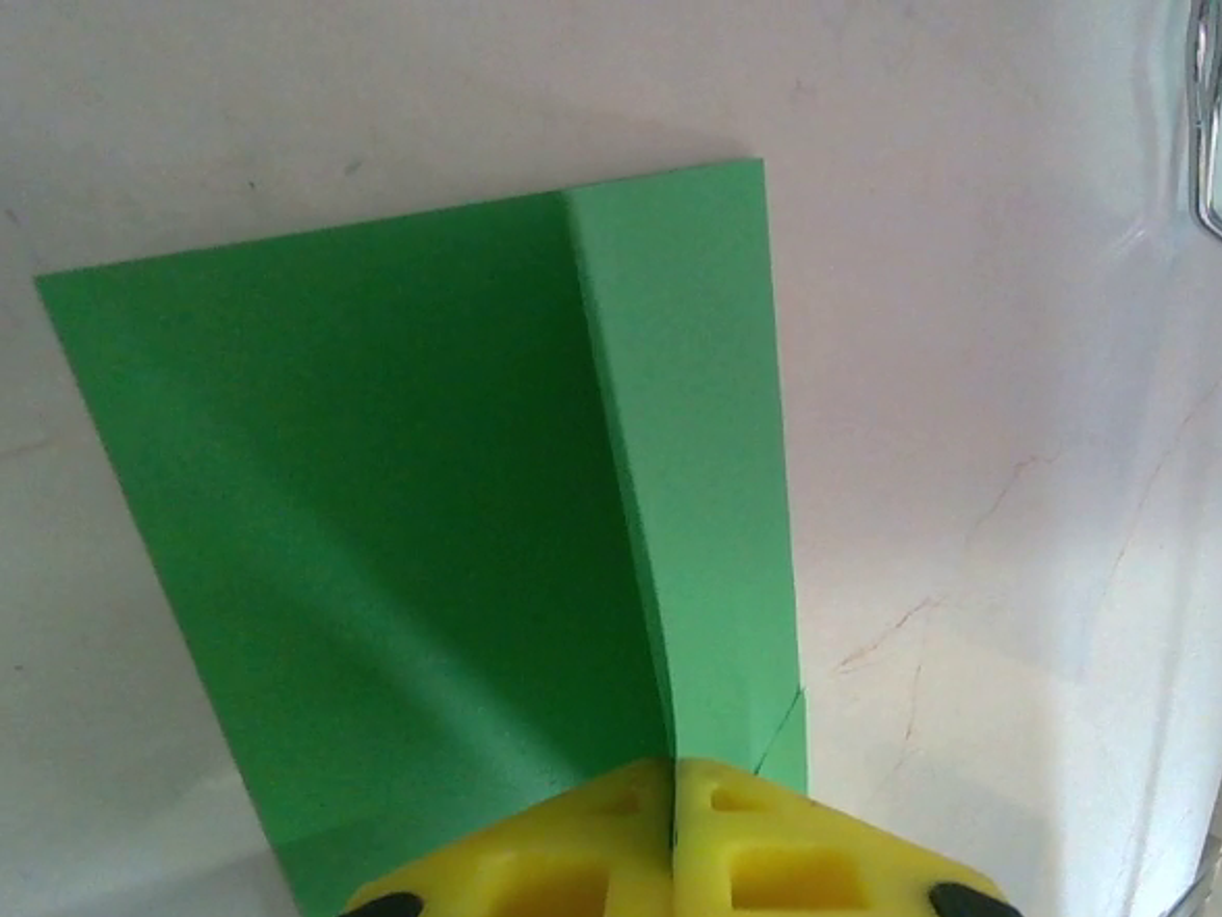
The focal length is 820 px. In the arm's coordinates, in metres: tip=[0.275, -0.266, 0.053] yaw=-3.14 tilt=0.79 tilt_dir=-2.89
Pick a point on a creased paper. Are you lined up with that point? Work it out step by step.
Creased paper: pixel (414, 522)
Spot straight below the gripper: (508, 698)
Error right in the image ≈ -0.011 m
Error up in the image ≈ 0.029 m
Image right, in the arm's axes = (cos(yaw), sin(yaw)) = (cos(-3.14), sin(-3.14)) = (-1.000, -0.002)
Image up, in the arm's axes = (-sin(yaw), cos(yaw)) = (0.002, -1.000)
Move = error right * image right + error up * image up = -0.011 * (-1.000, -0.002) + 0.029 * (0.002, -1.000) = (0.011, -0.029) m
Goal = tip + move = (0.275, -0.266) + (0.011, -0.029) = (0.286, -0.295) m
Length of the move = sqrt(0.011^2 + (-0.029)^2) = 0.031 m
Lined up (within 0.02 m)? 0.031 >= 0.02, so no
